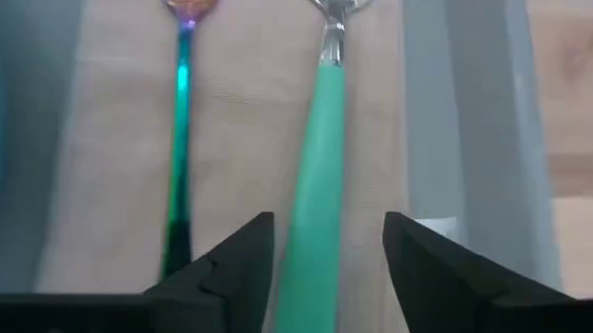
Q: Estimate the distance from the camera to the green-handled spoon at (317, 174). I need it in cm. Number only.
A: 11.2
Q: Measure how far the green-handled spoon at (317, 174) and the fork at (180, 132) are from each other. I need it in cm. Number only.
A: 5.1
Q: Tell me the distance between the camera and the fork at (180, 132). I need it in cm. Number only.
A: 12.2
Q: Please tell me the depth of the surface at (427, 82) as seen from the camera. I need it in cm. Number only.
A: 13.5
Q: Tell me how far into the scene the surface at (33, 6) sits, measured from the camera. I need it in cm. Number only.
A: 12.4
